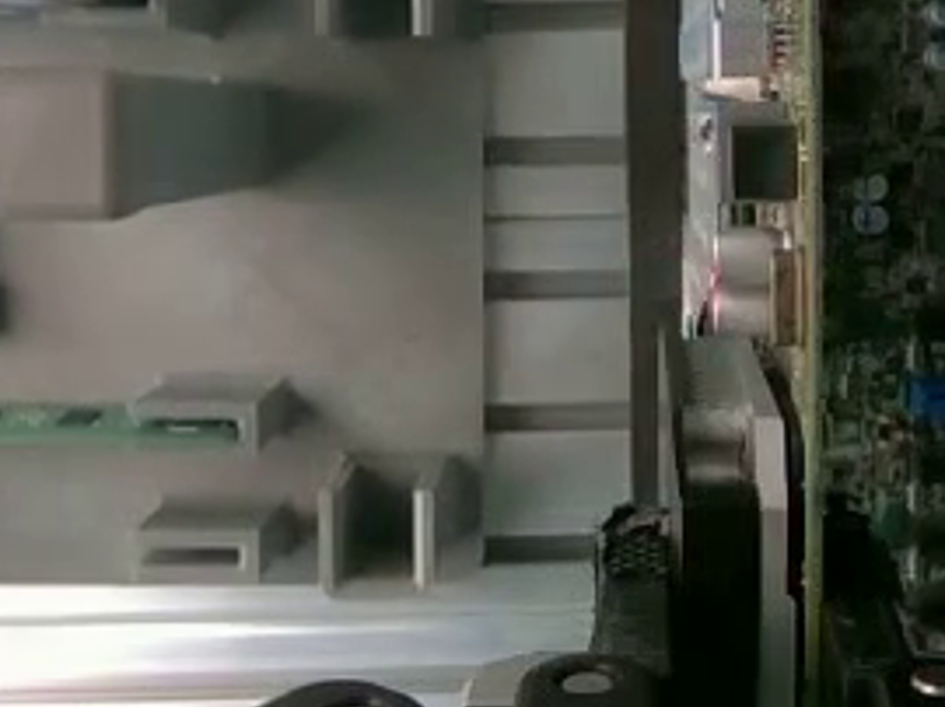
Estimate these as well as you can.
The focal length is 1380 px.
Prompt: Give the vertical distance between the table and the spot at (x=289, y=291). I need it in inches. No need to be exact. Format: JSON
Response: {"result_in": 0}

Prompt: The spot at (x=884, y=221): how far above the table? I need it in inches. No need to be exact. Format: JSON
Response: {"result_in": 1}

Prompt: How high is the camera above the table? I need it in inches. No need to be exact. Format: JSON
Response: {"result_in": 16}

